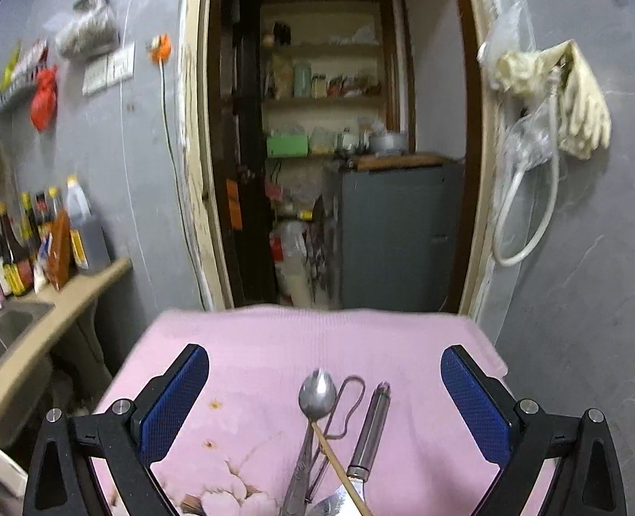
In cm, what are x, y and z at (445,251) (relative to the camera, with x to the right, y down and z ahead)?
(52.3, -2.8, 106.6)

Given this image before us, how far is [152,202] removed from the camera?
577mm

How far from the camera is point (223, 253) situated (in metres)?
0.701

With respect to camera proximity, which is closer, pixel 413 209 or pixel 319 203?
pixel 413 209

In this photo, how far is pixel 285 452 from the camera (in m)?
0.207

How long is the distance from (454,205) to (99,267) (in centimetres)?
119.4

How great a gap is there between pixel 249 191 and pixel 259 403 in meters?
1.240

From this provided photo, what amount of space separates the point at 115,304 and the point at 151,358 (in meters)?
0.550

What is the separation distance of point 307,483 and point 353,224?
86.8cm

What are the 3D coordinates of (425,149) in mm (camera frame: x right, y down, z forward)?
(588, -600, 1382)

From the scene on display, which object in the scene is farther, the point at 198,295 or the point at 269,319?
the point at 198,295

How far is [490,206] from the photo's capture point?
605mm

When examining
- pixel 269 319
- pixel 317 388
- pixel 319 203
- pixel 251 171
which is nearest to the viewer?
pixel 317 388

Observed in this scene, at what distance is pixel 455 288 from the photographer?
807 millimetres

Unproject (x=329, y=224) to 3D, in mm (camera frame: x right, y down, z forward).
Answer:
(57, -156, 1305)

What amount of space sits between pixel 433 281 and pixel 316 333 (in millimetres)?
904

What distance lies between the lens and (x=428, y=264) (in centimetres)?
108.0

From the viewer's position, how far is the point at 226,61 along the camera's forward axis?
1.118m

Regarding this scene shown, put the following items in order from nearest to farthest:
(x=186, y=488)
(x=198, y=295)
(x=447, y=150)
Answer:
1. (x=186, y=488)
2. (x=198, y=295)
3. (x=447, y=150)

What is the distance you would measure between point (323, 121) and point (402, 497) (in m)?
1.946

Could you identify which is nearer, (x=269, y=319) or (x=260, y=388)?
(x=260, y=388)

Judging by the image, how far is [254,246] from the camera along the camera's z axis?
4.817 feet

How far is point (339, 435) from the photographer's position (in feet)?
0.737
